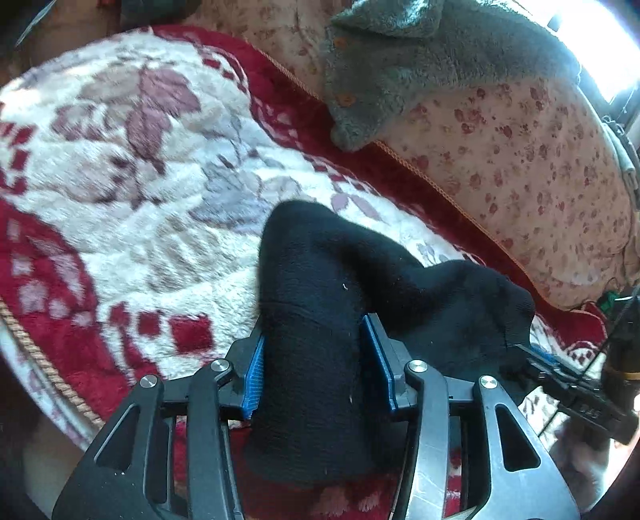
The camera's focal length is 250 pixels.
The spot at pixel x=420, y=152 — depth in centimetres?
Answer: Roughly 37.1 cm from the viewpoint.
Checking: how far is the spot at pixel x=420, y=152 from the spot at pixel x=119, y=351 in centimetres?
Answer: Around 47.3 cm, point to point.
Is the camera closer to the spot at pixel x=273, y=291 than to the spot at pixel x=185, y=233? Write 1 for yes and 0 for no.
Answer: 1
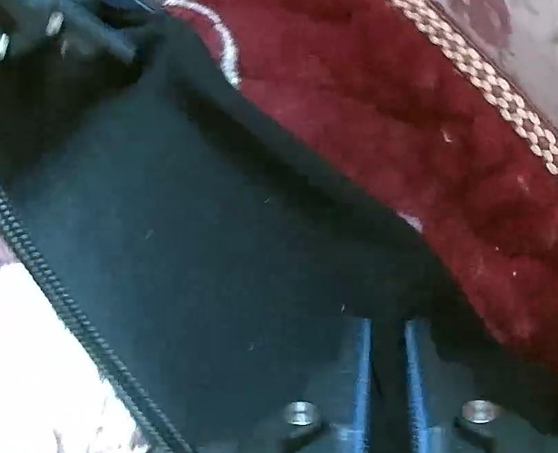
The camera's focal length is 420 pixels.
The spot at pixel x=327, y=260 — depth in centimetres?
Answer: Roughly 14.1 cm from the viewpoint.
Checking: how far is the spot at pixel x=361, y=93 from the spot at pixel x=327, y=260 in centimetres?
Answer: Around 7.0 cm, point to point.
Is the camera closer to the spot at pixel x=515, y=276 than to the spot at pixel x=360, y=166? Write 1 for yes and 0 for no.
Answer: 1
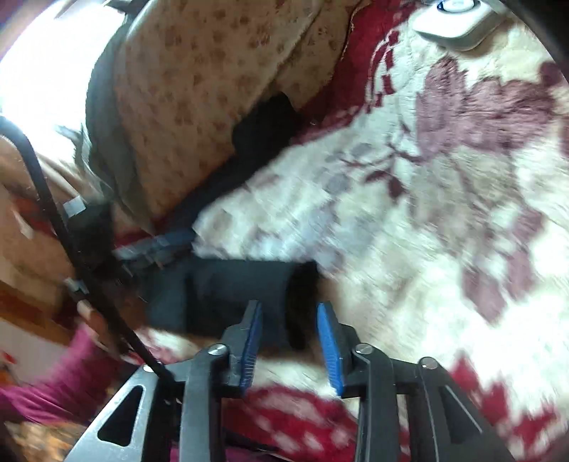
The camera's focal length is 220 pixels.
The spot at pixel x=283, y=392 — depth in centimetres?
Answer: Roughly 16.3 cm from the viewpoint.
Checking: how far is the spot at pixel x=421, y=240 from the spot at pixel x=283, y=392 in centimetres?
Answer: Around 16.8 cm, point to point.
Is the camera closer to the spot at pixel x=310, y=374 than to the spot at pixel x=462, y=199? Write 1 for yes and 0 for no.
Answer: 0
